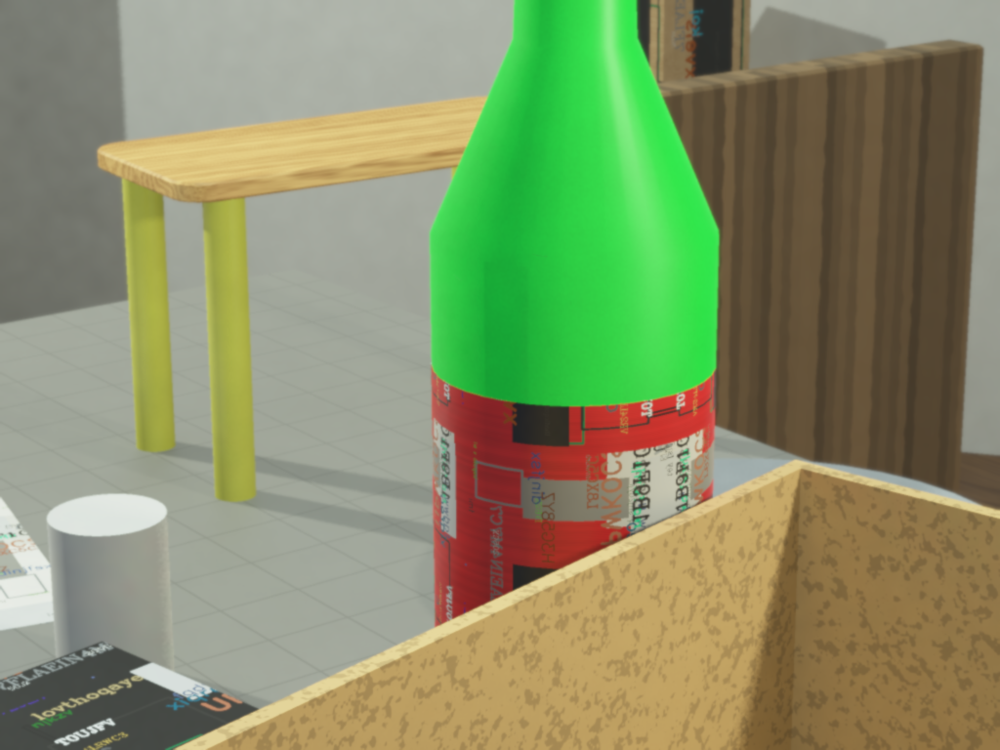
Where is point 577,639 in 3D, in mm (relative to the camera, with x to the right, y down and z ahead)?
(19, 64, 575)

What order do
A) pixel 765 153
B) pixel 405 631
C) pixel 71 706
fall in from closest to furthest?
pixel 71 706
pixel 405 631
pixel 765 153

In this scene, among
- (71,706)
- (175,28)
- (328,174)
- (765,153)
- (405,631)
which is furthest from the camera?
(175,28)

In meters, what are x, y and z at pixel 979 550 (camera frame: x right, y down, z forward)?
(0.124, 0.045, 0.610)

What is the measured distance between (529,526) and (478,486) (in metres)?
0.018

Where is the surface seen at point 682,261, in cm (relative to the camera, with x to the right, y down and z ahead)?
(4.6, -2.9, 59.7)

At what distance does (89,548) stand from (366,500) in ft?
0.717

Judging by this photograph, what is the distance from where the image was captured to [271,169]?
941 millimetres

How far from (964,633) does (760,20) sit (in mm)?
3196

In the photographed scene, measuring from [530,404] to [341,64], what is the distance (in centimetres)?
342.7

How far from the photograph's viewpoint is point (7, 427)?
1055 millimetres

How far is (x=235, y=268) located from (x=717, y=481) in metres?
0.208

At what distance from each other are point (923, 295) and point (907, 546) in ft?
7.298

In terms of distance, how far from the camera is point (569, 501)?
0.605 metres

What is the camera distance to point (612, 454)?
60.2 cm

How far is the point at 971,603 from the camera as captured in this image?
61.6 cm

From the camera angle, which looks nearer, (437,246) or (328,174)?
(437,246)

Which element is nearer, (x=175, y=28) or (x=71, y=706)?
(x=71, y=706)

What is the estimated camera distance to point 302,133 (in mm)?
1010

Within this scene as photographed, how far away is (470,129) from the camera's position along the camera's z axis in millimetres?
1016

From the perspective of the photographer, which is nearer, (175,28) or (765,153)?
(765,153)

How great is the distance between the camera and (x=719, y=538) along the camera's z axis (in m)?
0.616

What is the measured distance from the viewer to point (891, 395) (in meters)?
2.817
